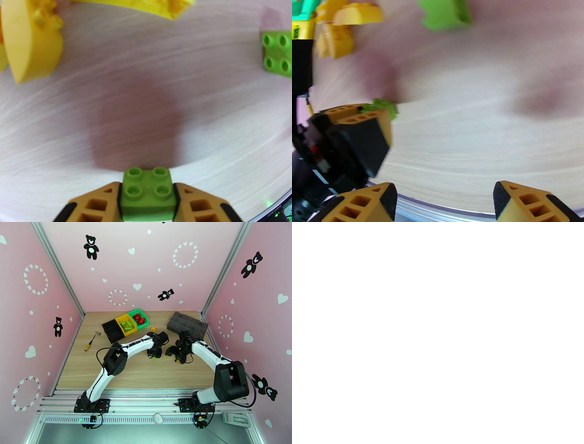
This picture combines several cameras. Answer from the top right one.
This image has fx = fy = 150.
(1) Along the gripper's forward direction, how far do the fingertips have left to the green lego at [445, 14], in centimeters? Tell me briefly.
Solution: The approach-axis offset between the TCP and the green lego at [445, 14] is 3.5cm.
